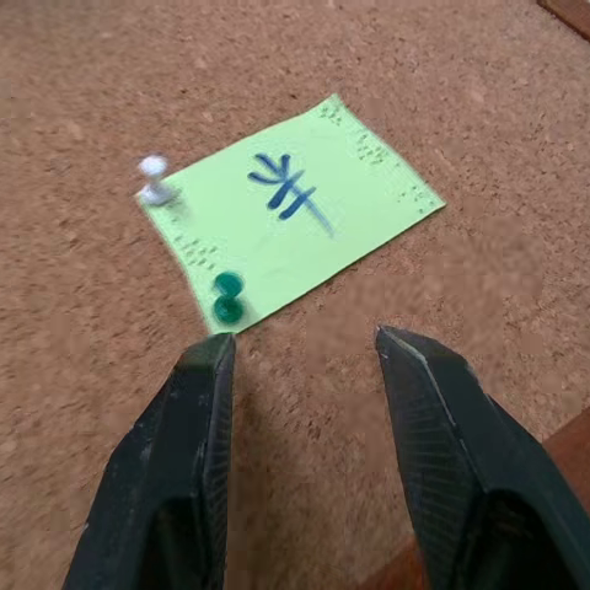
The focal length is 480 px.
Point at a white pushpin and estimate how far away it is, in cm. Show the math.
Pixel: (156, 193)
Endpoints: (156, 155), (156, 204)
Size in pixels = 204 - 155 = 49 px
True size ≈ 1.4 cm
Depth = focal length × true size / size in pixels = 480 × 1.4 / 49 = 13.7 cm
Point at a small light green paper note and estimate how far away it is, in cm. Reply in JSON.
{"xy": [306, 196], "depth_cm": 14.2}
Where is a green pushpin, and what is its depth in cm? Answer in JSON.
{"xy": [226, 307], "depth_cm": 12.0}
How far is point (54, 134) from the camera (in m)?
0.146
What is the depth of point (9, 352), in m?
0.115
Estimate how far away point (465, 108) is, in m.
0.165
